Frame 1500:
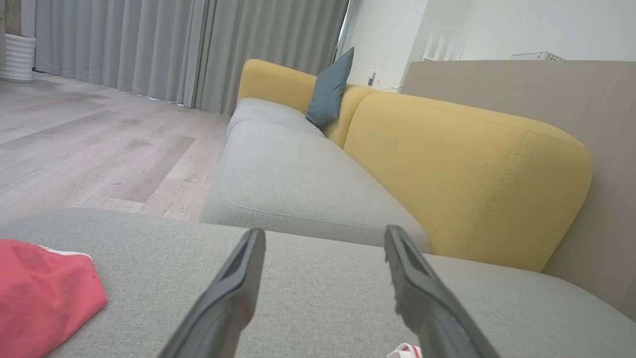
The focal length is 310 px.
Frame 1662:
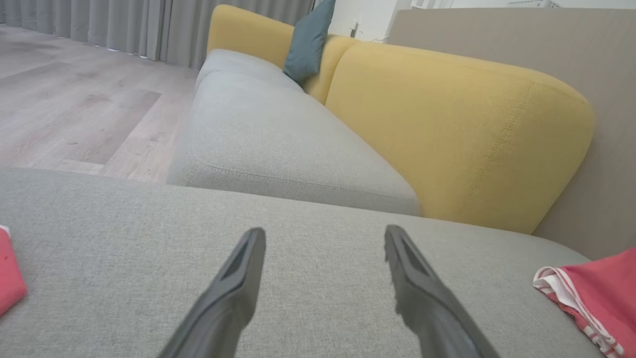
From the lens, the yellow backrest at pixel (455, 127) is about 75.2 centimeters away.
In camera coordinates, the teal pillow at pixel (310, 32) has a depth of 184.9 centimeters.
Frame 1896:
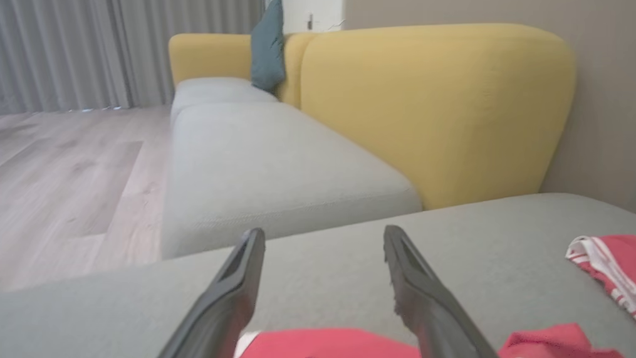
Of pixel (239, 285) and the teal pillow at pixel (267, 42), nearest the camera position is pixel (239, 285).
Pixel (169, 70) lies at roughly 333.5 centimeters from the camera.
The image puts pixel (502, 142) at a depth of 65.6 centimeters.
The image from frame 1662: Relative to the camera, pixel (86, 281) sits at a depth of 21.6 centimeters.
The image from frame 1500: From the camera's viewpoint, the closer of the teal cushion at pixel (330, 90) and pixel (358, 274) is pixel (358, 274).
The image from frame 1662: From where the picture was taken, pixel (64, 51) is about 254.1 centimeters away.
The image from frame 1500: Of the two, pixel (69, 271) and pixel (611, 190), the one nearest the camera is pixel (69, 271).
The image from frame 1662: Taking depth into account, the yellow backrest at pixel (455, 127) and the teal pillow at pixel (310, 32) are 136.2 centimeters apart.
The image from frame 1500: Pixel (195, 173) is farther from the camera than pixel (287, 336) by 139.9 centimeters.
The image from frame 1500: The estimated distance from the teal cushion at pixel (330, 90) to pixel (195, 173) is 95.8 centimeters.
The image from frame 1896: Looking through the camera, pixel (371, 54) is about 96.3 centimeters away.
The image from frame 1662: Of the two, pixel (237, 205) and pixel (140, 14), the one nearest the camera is pixel (237, 205).
